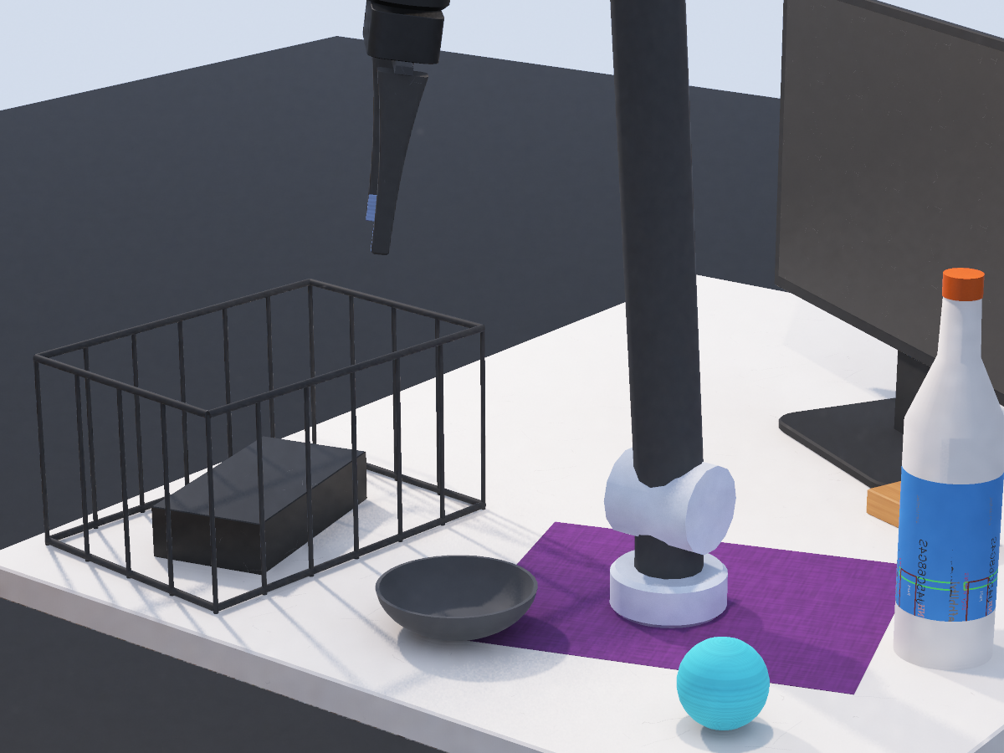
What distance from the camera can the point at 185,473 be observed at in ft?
7.370

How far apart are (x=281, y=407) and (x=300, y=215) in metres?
1.422

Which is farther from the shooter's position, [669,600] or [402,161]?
[669,600]

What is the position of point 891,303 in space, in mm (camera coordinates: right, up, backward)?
(365, 69, -2351)

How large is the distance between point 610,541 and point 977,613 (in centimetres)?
37.3

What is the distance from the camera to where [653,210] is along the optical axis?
1864mm

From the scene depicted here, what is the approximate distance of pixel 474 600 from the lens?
2.011 m

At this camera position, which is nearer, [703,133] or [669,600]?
[669,600]

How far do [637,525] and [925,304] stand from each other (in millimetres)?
466

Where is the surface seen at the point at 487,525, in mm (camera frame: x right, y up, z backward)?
(-13, -130, -2185)

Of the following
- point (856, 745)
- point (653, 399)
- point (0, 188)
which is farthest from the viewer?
point (0, 188)

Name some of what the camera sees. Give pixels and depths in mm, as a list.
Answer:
- ball (723,683): 1765 mm
- bowl (456,596): 2016 mm

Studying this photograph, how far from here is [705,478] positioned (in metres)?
1.948

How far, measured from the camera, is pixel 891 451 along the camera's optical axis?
233.4 centimetres

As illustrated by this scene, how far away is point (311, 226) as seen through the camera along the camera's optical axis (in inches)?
231.16

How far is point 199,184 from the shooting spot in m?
6.269

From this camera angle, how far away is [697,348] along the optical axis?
1.925 meters

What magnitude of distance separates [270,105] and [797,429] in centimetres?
495.0
